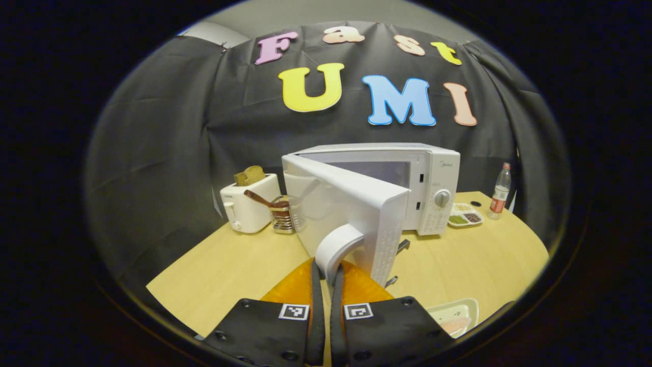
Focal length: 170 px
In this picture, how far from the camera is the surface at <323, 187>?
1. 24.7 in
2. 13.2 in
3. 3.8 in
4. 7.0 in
4
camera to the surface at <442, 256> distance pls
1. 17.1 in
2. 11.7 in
2
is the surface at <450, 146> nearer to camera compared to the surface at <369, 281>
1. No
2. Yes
1
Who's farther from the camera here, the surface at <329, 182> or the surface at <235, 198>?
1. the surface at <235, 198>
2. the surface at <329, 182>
1
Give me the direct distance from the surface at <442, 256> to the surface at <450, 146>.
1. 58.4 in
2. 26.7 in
2
